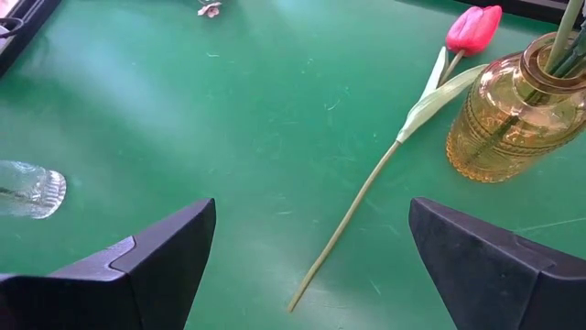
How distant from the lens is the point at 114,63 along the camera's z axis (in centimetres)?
43.4

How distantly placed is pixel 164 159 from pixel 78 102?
7.81 inches

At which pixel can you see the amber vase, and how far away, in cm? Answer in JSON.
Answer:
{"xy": [508, 115], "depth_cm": 17.2}

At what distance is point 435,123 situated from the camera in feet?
0.90

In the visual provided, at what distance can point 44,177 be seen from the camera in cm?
37.2

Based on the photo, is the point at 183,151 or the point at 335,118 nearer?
the point at 335,118

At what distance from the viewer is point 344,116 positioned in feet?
0.99

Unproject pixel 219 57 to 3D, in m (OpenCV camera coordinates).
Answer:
(-0.092, -0.134, 0.377)

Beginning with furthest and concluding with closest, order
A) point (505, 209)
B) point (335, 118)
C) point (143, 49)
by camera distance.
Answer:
1. point (143, 49)
2. point (335, 118)
3. point (505, 209)

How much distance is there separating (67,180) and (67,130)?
0.256 feet

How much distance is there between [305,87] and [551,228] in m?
0.25

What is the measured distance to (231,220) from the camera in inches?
12.02

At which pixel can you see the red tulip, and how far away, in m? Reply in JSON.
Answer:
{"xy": [472, 27], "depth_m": 0.262}

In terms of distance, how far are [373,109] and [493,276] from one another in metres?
0.24

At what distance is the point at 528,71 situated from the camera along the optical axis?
0.485 feet

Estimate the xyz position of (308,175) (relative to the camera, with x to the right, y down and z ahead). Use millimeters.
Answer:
(16, 13, 296)

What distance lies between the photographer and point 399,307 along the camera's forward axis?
0.786 ft

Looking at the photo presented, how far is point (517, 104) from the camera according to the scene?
0.545 feet

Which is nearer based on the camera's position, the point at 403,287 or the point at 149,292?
the point at 149,292
